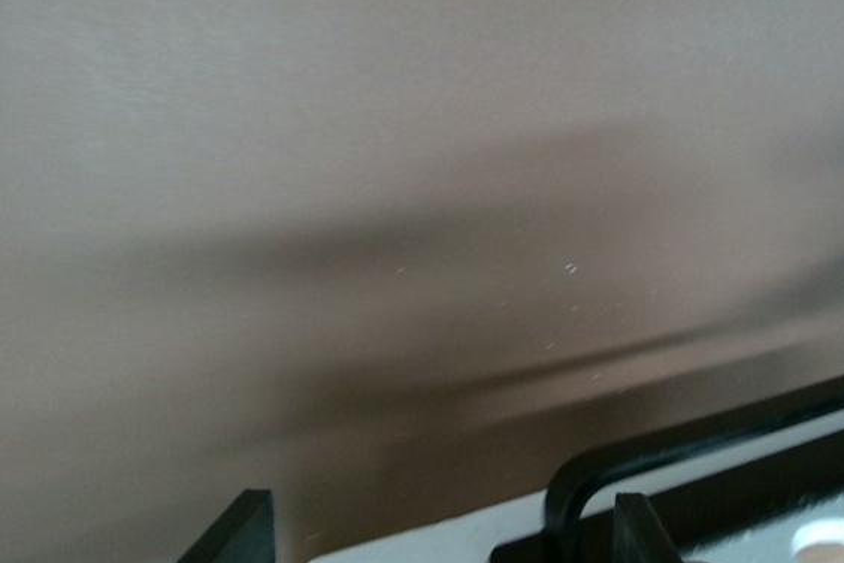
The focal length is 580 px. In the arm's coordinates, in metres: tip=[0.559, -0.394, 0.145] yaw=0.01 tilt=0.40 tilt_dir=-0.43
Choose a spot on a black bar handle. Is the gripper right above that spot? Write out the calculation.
Black bar handle: at (608, 465)
Going straight down, the gripper lands at: (356, 334)
Gap right in the picture ≈ 0.067 m
Gap up in the picture ≈ -0.015 m
Picture right, in the arm's axes = (cos(yaw), sin(yaw)) = (cos(0.01), sin(0.01)) = (1.000, 0.010)
Picture up, in the arm's axes = (-sin(yaw), cos(yaw)) = (-0.010, 1.000)
Move = gap right × picture right + gap up × picture up = 0.067 × (1.000, 0.010) + (-0.015) × (-0.010, 1.000) = (0.067, -0.014) m
New position = tip + move = (0.559, -0.394) + (0.067, -0.014) = (0.626, -0.408) m
Distance to move = √(0.067² + (-0.014)²) = 0.068 m
Lined up (within 0.02 m)? 0.068 ≥ 0.02, so no
